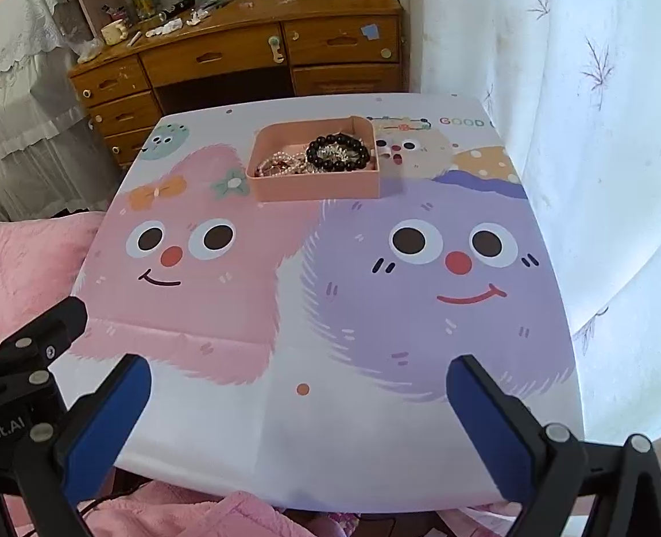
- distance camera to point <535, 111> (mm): 380
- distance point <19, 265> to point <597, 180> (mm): 1094
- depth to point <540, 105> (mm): 345
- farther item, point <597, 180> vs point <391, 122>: point <391, 122>
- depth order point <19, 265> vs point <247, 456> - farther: point <19, 265>
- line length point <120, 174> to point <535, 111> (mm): 1599
